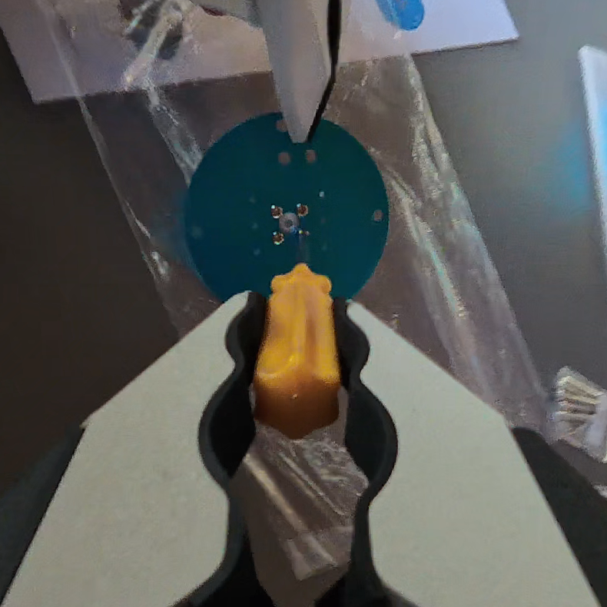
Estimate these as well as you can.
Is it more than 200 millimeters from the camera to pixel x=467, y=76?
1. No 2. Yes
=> 2
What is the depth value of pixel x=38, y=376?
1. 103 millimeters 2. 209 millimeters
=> 2
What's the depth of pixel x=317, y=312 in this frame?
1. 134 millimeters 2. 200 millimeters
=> 1
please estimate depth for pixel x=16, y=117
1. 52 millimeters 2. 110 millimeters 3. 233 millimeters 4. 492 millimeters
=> 3
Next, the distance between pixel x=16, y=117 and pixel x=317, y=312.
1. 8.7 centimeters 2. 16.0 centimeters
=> 2
